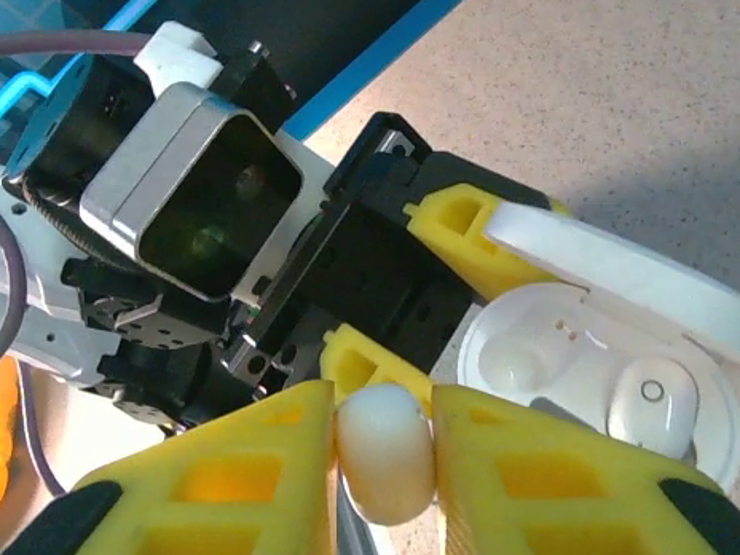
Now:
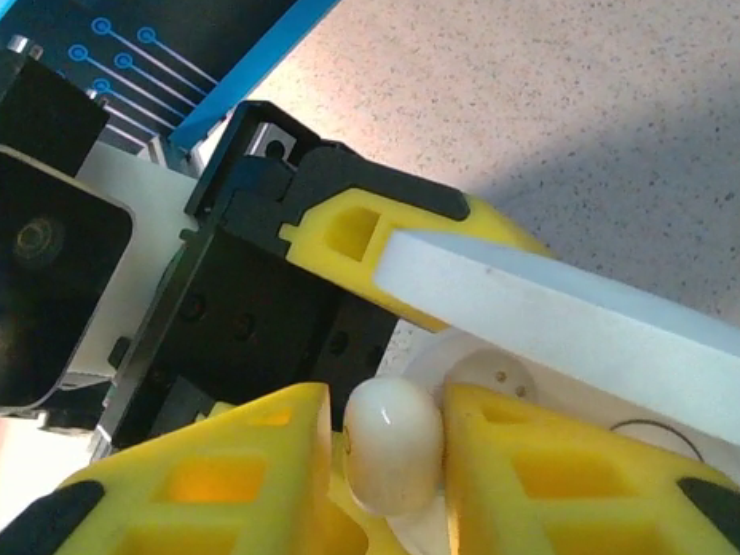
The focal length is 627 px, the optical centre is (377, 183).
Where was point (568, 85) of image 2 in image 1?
[610, 132]
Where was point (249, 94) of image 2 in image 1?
[315, 132]
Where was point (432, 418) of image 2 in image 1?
moved
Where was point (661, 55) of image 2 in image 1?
[696, 108]
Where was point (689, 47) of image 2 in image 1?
[722, 102]
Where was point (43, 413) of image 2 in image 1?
[119, 391]
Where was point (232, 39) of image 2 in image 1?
[302, 82]
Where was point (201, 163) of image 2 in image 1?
hidden
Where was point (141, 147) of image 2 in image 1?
hidden
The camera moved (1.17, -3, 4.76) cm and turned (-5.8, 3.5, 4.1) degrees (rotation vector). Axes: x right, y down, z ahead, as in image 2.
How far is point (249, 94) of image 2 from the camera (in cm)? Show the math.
In image 1: (315, 132)
Lens distortion: small
Corrected for the turn = (315, 132) rotated by (5.8, -3.5, -4.1) degrees = (269, 73)
Disparity in y = 73 - 94 = -21 px
Pixels from centre = 73 - 183 = -110 px
Depth = (focal length * move down - pixels from centre * move ahead) / disparity = (627 * (-3) - (-110) * 4.76) / (-21) = (-1881 - (-523.6)) / (-21) = -1357.4 / (-21) = 64.6 cm
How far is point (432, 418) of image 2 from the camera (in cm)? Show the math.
In image 1: it moved, so can't triangulate
Estimated depth ≈ 8.6 cm
